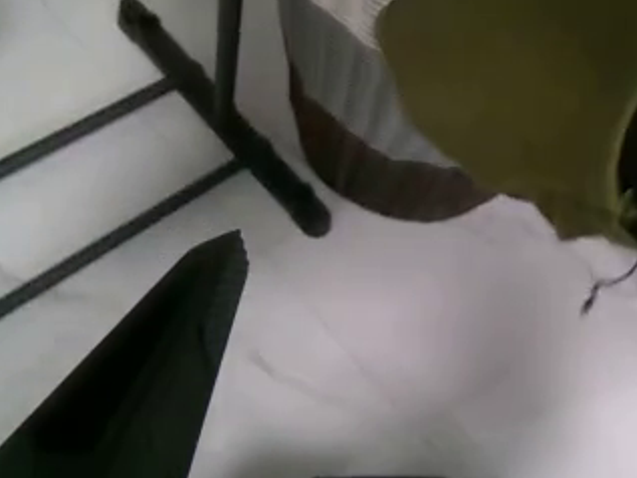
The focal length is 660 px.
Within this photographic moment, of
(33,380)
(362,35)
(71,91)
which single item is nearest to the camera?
(362,35)

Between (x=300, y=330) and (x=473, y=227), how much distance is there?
288mm

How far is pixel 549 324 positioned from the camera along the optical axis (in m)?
0.867

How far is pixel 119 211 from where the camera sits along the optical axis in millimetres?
844

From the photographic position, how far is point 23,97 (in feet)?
2.894

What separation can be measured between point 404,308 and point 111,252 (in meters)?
0.360

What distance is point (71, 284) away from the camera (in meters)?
0.805

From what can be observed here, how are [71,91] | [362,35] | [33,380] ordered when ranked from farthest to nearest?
[71,91], [33,380], [362,35]

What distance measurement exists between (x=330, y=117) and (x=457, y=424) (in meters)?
0.406

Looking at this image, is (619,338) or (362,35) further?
(619,338)

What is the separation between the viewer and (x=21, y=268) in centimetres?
80.3

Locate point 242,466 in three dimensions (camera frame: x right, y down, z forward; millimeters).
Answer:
(-82, 256, 747)

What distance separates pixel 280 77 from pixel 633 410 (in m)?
0.679

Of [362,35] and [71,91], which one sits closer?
[362,35]

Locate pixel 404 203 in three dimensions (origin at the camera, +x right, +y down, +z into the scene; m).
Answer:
(0.115, -0.046, 0.847)

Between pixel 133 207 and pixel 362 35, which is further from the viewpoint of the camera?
pixel 133 207

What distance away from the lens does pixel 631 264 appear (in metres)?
0.925

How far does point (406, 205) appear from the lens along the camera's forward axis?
85.2 centimetres

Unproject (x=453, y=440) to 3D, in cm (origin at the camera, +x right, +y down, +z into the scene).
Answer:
(16.8, 25.2, 78.7)

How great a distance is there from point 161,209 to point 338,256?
0.223 m

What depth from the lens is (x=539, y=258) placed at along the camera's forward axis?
0.908m

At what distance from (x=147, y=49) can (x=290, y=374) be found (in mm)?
468

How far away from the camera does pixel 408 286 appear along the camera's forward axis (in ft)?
2.826
